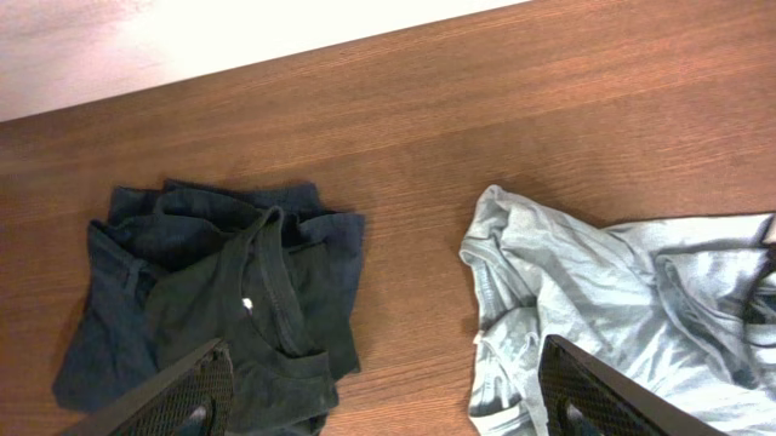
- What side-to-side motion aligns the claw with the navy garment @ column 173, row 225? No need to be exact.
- My estimate is 22 centimeters left.
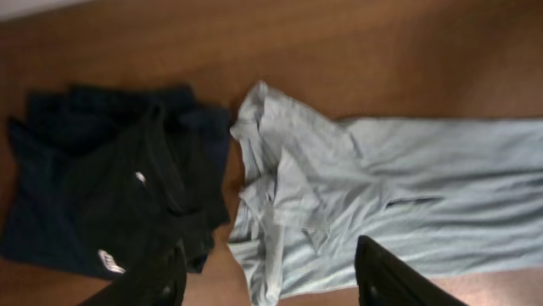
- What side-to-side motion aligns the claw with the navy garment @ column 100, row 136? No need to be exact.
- My estimate is 23 centimeters left.
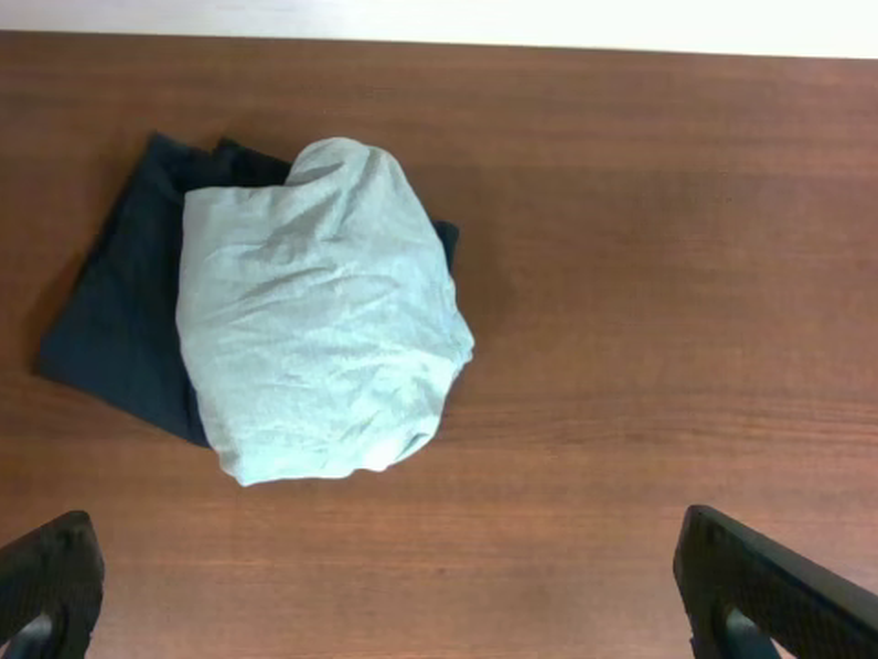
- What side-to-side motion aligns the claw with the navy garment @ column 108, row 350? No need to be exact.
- My estimate is 23 centimeters left.
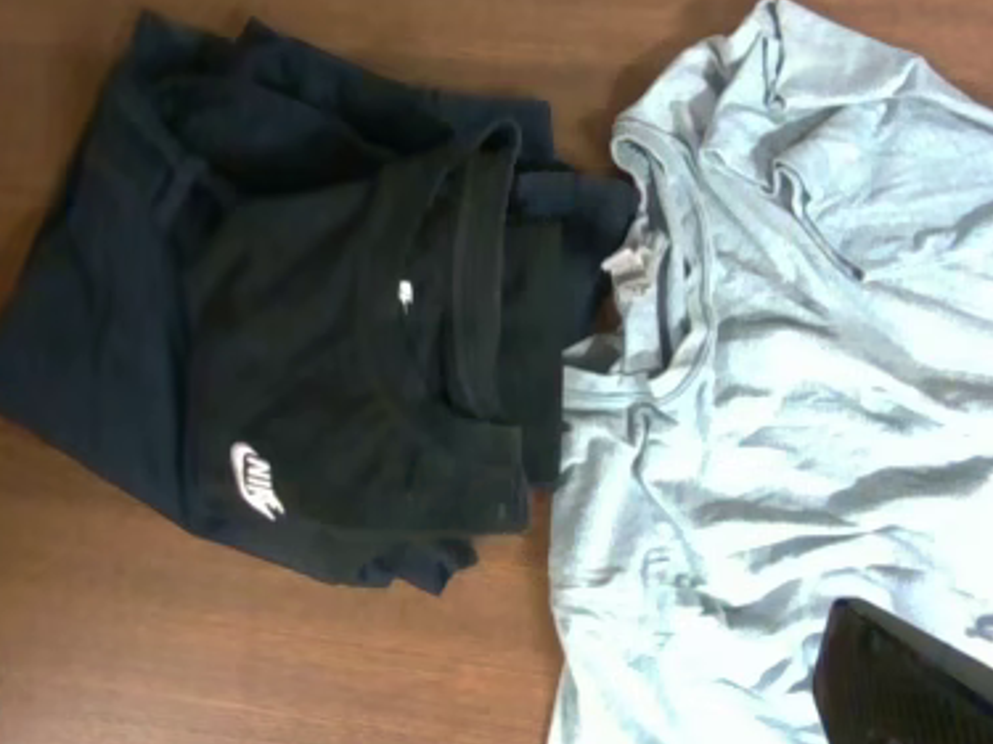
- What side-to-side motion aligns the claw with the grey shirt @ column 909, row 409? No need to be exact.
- My estimate is 26 centimeters right.
